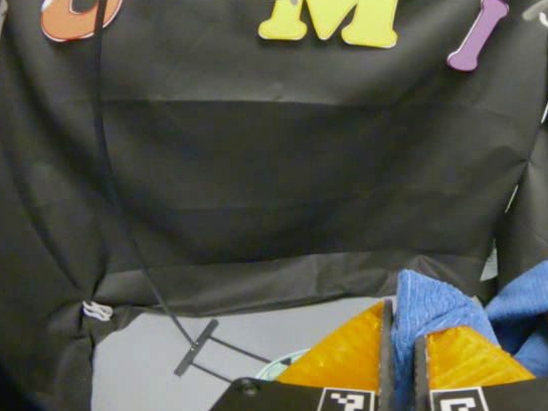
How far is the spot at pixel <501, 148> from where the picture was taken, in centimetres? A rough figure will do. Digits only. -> 84
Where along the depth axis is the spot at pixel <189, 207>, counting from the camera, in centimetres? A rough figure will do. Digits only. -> 87
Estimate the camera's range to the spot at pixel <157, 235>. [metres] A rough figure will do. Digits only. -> 0.92
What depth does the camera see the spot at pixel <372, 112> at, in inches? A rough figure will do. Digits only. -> 29
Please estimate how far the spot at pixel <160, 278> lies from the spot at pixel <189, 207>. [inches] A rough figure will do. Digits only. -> 15
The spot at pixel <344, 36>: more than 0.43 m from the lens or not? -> yes
